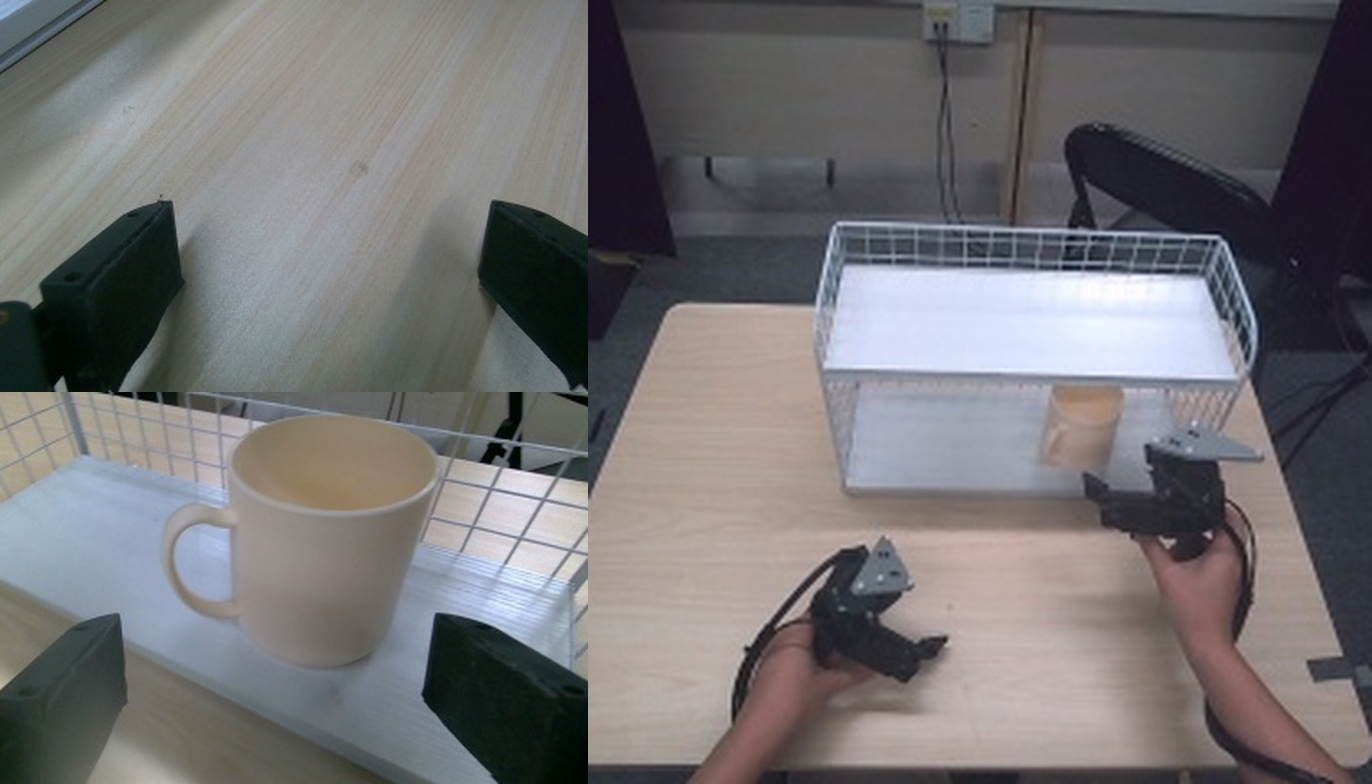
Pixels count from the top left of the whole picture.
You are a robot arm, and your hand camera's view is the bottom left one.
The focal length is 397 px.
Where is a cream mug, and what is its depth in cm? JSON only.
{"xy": [326, 547], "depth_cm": 13.9}
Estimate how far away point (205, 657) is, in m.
0.204
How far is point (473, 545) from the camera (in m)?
0.268
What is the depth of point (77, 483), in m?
0.336
